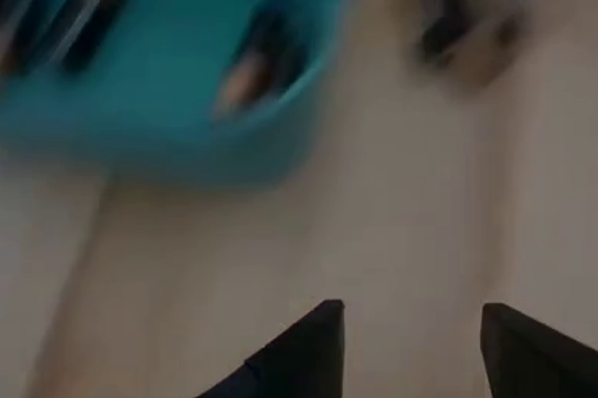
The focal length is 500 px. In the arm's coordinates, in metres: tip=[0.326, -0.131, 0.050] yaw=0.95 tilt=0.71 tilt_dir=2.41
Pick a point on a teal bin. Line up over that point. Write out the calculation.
Teal bin: at (120, 100)
Where the gripper would land: (382, 353)
Gap right in the picture ≈ -0.094 m
Gap up in the picture ≈ 0.087 m
Picture right, in the arm's axes = (cos(yaw), sin(yaw)) = (cos(0.95), sin(0.95)) = (0.582, 0.813)
Picture up, in the arm's axes = (-sin(yaw), cos(yaw)) = (-0.813, 0.582)
Move = gap right × picture right + gap up × picture up = -0.094 × (0.582, 0.813) + 0.087 × (-0.813, 0.582) = (-0.125, -0.026) m
New position = tip + move = (0.326, -0.131) + (-0.125, -0.026) = (0.201, -0.157) m
Distance to move = √((-0.125)² + (-0.026)²) = 0.128 m
Already lined up (within 0.02 m)? 0.128 ≥ 0.02, so no
